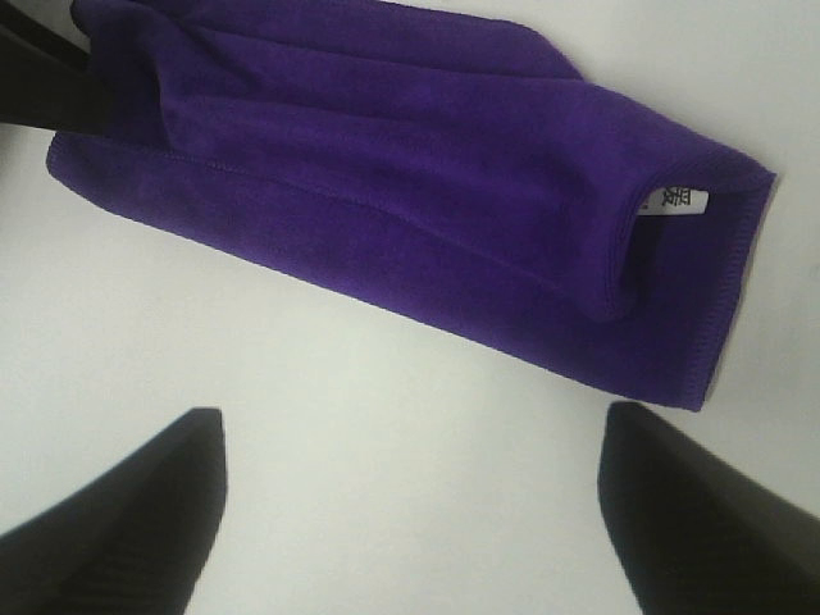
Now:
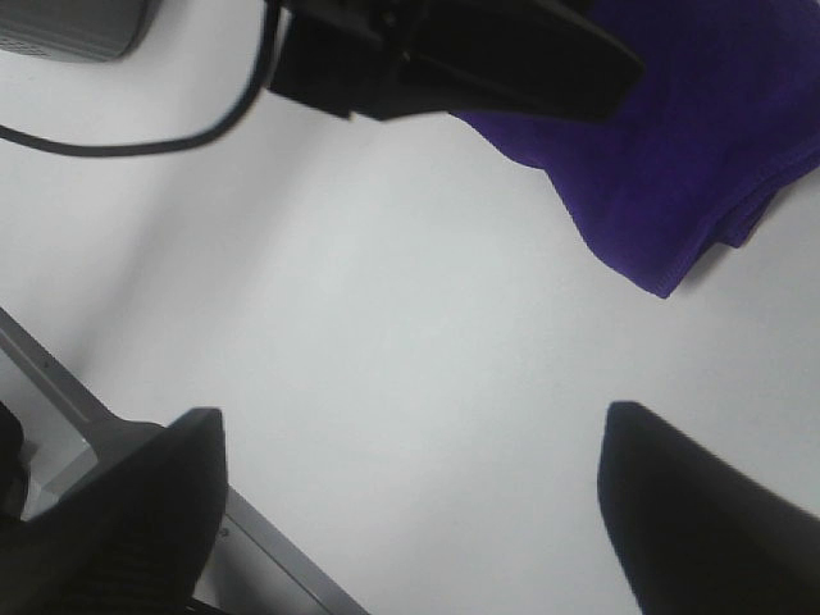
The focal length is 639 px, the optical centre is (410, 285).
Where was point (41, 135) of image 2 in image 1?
out of view
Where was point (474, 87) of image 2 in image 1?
moved
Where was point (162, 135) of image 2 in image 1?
out of view
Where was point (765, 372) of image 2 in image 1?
[606, 571]
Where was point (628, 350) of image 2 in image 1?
[458, 547]
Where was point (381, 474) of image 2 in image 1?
out of view
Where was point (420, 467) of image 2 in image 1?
out of view
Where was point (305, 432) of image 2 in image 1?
out of view
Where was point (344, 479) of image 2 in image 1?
out of view
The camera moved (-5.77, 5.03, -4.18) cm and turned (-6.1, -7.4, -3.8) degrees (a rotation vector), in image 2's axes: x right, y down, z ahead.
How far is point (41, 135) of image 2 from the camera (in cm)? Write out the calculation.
Match in image 1: out of view, so can't triangulate
Estimated depth: about 49.3 cm
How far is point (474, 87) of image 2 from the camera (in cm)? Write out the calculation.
Match in image 1: it moved, so can't triangulate
Estimated depth: about 16.6 cm
